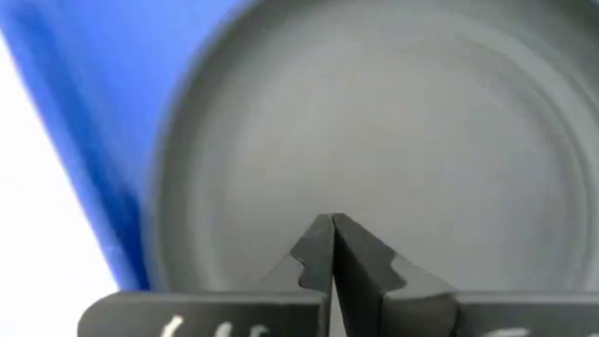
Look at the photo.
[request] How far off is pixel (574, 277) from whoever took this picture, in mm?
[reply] 155 mm, roughly.
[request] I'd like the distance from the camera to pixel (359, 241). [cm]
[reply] Looks like 8.1 cm.
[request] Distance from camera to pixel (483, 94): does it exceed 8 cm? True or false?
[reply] True.
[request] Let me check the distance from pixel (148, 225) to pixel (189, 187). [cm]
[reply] Best guess: 3.0 cm.
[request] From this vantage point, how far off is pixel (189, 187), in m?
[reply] Estimated at 0.178 m.
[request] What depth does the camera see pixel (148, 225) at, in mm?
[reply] I'd estimate 172 mm.
